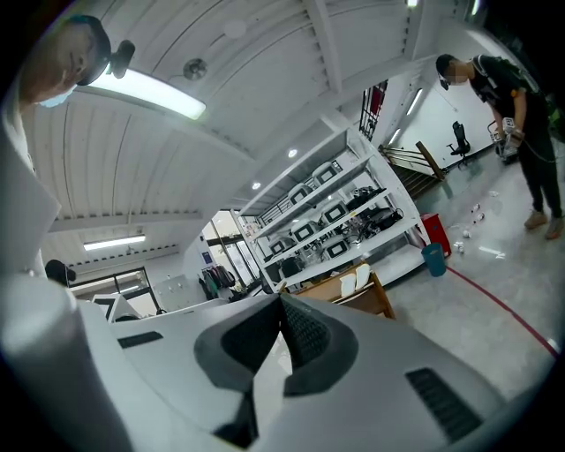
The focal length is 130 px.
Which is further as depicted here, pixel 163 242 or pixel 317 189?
pixel 163 242

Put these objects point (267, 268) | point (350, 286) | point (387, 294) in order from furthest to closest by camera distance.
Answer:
point (267, 268)
point (387, 294)
point (350, 286)

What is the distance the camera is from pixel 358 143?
146.9 cm

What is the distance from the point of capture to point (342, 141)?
1471 millimetres

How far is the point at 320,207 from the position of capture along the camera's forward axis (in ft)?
6.664

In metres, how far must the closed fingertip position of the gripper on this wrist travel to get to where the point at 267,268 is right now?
2.337

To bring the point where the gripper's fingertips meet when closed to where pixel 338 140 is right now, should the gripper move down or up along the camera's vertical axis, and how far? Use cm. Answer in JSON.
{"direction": "up", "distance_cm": 116.2}

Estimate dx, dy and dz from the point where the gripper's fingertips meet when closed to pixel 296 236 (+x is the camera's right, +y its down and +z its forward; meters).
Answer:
(0.190, 0.021, 1.573)

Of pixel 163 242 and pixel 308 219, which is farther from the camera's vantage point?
pixel 163 242

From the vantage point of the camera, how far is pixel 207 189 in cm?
248.6

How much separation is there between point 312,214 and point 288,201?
475 mm

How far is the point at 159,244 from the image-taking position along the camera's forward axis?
3079 mm

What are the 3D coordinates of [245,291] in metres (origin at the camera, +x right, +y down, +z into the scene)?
(-1.403, 2.408, 4.888)

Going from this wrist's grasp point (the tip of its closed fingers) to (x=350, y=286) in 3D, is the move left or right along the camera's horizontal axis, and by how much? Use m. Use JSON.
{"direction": "right", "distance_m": 0.392}

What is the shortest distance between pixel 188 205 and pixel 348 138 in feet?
10.404

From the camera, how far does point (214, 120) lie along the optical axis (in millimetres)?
1344

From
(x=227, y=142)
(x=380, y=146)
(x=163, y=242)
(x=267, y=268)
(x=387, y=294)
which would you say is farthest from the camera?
(x=380, y=146)

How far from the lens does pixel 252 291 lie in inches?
197.16

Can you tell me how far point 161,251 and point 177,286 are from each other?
1275 millimetres

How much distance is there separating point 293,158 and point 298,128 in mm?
830

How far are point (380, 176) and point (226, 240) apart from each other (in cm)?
623.4

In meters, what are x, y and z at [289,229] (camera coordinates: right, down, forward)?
(0.126, -0.005, 2.270)

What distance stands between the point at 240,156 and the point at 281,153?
1029mm

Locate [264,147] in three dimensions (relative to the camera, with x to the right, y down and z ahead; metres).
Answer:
(-0.310, -1.478, 2.166)

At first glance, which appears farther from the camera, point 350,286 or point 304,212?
point 304,212

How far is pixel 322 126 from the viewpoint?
228.2cm

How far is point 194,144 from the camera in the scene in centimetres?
147.8
